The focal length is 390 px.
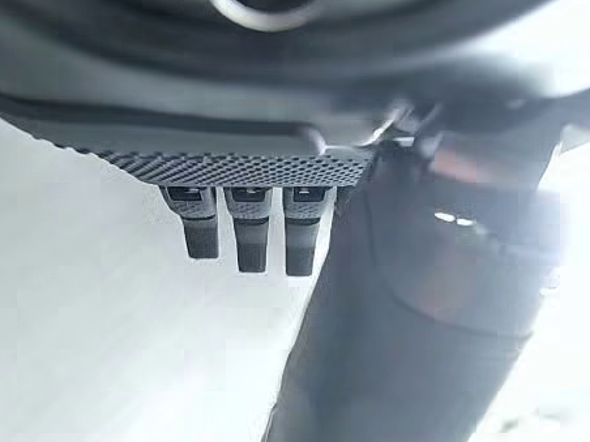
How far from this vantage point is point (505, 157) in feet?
0.19

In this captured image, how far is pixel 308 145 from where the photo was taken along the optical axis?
72 mm

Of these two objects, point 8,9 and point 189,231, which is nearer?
point 8,9

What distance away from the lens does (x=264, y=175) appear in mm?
92

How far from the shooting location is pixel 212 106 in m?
0.06

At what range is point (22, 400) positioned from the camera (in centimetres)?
60.7

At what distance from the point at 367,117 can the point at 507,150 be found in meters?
0.02

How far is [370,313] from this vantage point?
0.07 meters

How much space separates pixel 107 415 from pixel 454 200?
2.737ft

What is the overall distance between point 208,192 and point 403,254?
0.286 ft

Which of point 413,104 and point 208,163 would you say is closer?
point 413,104

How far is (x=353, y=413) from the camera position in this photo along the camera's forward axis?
0.08 metres

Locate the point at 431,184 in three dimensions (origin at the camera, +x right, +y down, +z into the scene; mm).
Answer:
(21, -6, 63)

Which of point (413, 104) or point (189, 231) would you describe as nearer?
point (413, 104)

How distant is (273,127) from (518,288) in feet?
0.15

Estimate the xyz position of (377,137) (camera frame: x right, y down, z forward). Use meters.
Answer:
(0.013, -0.013, 0.066)

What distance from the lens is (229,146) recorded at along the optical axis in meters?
0.07

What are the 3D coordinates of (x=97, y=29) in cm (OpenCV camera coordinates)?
(-2.3, -2.2, 4.8)

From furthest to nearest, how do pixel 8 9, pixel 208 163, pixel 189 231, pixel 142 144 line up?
1. pixel 189 231
2. pixel 208 163
3. pixel 142 144
4. pixel 8 9

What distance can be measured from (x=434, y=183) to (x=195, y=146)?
0.138 feet

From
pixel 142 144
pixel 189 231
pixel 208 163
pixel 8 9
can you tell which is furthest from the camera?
pixel 189 231

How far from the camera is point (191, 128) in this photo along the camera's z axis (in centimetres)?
6.7

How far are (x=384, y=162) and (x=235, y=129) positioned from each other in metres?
0.03
